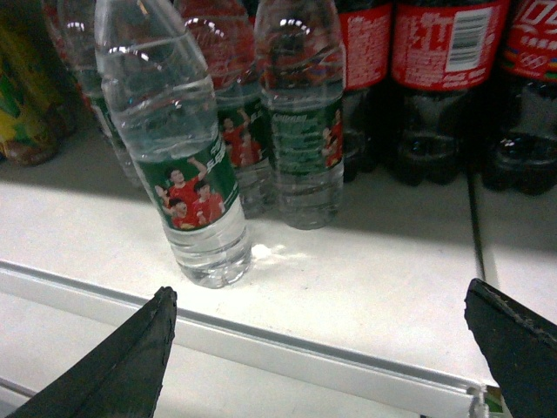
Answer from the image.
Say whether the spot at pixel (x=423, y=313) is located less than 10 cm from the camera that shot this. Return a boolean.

False

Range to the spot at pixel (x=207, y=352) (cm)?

That's 27.3 cm.

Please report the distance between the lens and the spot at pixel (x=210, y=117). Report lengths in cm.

Looks like 20.1 cm.

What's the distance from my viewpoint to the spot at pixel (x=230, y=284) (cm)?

Around 28.2 cm.

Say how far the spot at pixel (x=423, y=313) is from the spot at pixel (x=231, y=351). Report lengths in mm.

About 143 mm.

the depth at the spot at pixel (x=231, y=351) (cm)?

It's about 26.2 cm away.

